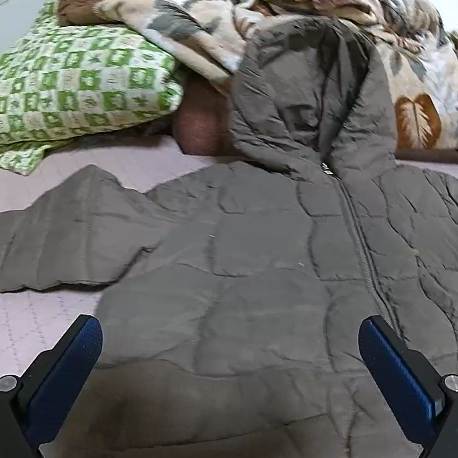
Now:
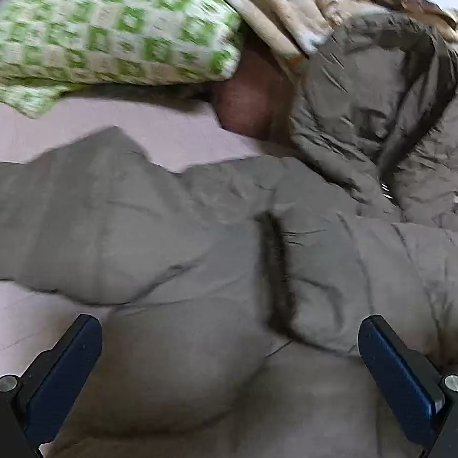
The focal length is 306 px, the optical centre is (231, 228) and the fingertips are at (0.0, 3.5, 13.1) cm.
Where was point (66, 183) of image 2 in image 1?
[59, 211]
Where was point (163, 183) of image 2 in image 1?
[132, 197]
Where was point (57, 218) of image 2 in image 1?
[54, 235]
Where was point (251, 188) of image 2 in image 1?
[203, 190]
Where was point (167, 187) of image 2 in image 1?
[136, 200]
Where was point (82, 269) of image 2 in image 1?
[78, 262]
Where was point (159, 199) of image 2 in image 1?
[128, 206]
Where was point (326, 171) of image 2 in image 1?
[266, 164]
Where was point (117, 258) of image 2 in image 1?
[101, 248]
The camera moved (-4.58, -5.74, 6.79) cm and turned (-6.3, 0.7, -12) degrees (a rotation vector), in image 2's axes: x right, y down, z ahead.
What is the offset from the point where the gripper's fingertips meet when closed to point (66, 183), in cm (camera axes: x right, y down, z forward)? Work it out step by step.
Match in image 1: (59, 211)
Lens distortion: too large to triangulate
Depth by eye: about 24.8 cm
Right of the camera: about -15.1 cm
Down from the camera: about -4.1 cm
Offset = (right, down, depth) - fingertips = (-15.1, -4.1, 24.8) - (0.0, 3.5, 13.1) = (-15.1, -7.6, 11.7) cm
If I closed now, would that point be between the fingertips? no
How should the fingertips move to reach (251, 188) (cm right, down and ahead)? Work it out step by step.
Match in image 1: (203, 190)
Lens distortion: small
Without the rotation = (203, 190) rotated by (6.3, -0.7, 12) degrees = (211, 150)
Shift in x = 211 - 251 = -40 px
Pixels from centre = 211 - 231 = -20 px
Depth = (focal length * move right - pixels from centre * move ahead) / shift = (306 * (-4.58) - (-20) * 6.79) / (-40) = (-1401.48 - (-135.8)) / (-40) = -1265.68 / (-40) = 31.6 cm
Right of the camera = (x - centre x) * depth / focal length = (251 - 231) * 31.6 / 306 = 2.1 cm
Down from the camera = (y - centre y) * depth / focal length = (188 - 228) * 31.6 / 306 = -4.1 cm
Offset = (right, down, depth) - fingertips = (2.1, -4.1, 31.6) - (0.0, 3.5, 13.1) = (2.1, -7.6, 18.5) cm
If I closed now, would that point be between the fingertips? no
